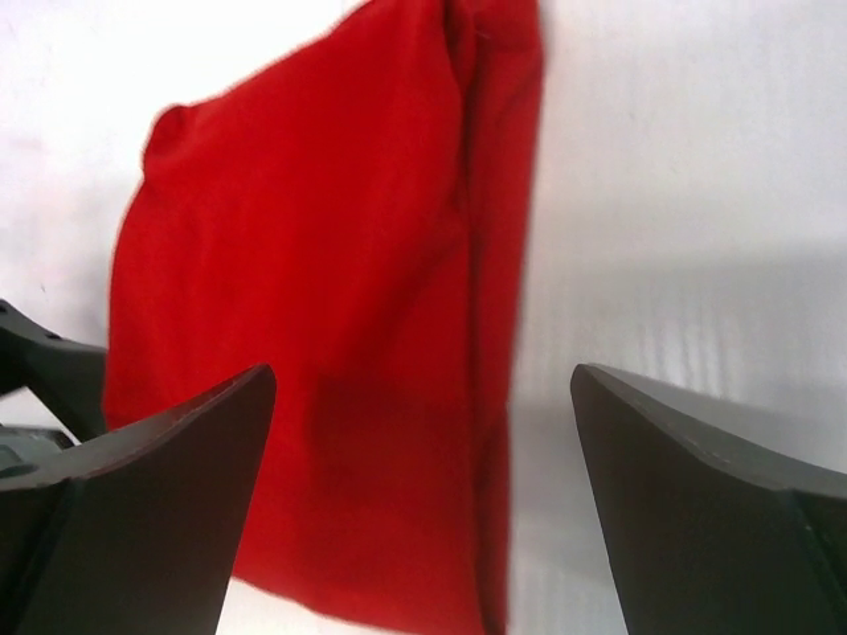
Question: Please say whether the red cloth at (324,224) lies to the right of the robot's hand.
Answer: No

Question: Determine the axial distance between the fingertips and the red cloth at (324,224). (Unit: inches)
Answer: 2.1

